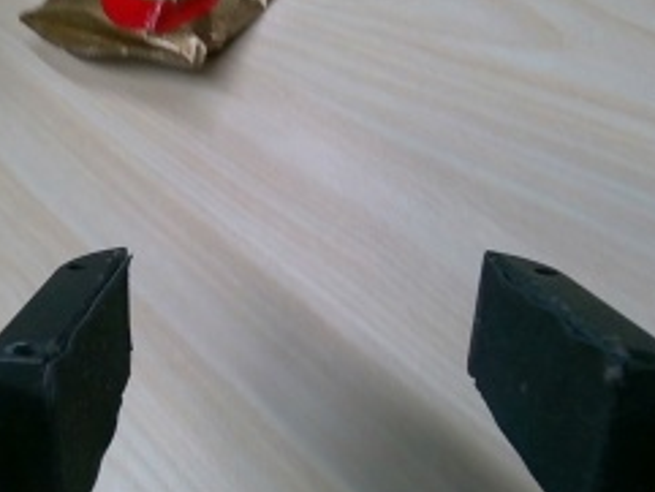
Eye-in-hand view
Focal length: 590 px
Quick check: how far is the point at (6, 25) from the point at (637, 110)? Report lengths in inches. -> 9.3 inches
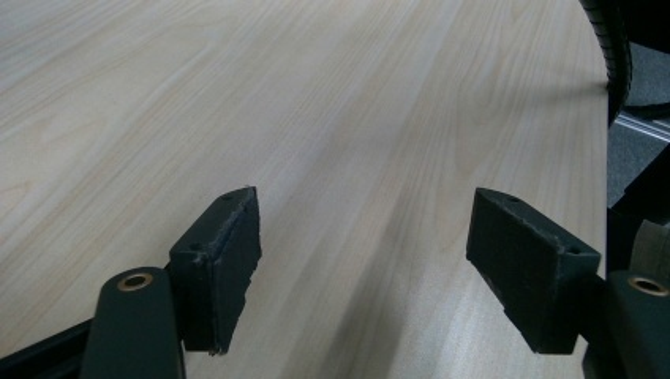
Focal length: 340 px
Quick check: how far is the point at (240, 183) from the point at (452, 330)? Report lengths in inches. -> 4.1 inches
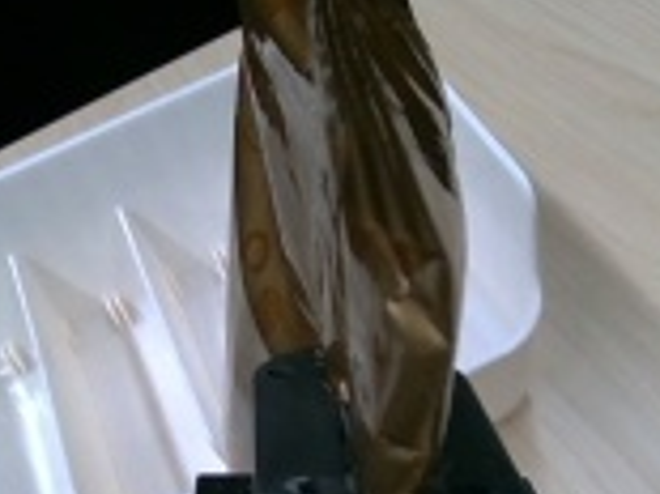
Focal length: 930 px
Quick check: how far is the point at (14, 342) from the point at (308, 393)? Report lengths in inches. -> 12.7 inches
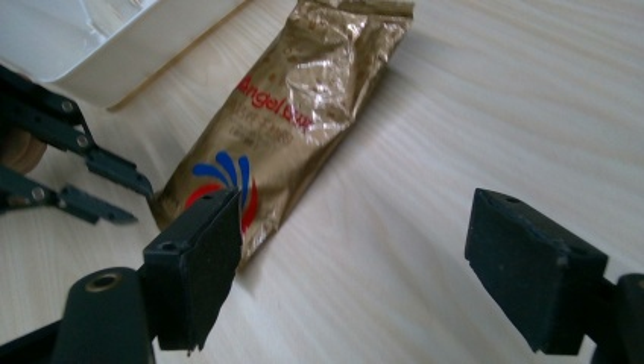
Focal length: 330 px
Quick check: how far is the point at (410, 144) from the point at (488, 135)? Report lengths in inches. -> 1.6 inches
